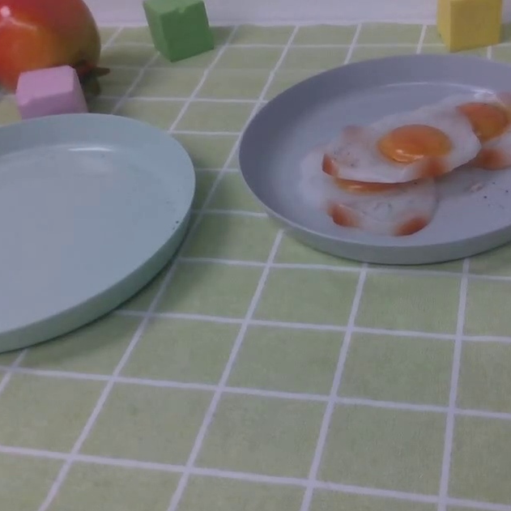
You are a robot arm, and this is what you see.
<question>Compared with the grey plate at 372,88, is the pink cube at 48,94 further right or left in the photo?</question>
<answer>left</answer>
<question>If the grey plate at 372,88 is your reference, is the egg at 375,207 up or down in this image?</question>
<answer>down</answer>
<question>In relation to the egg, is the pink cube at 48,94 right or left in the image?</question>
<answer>left</answer>
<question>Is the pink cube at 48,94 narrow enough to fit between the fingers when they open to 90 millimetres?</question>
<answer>yes</answer>
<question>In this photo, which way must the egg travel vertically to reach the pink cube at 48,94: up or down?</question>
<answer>up</answer>
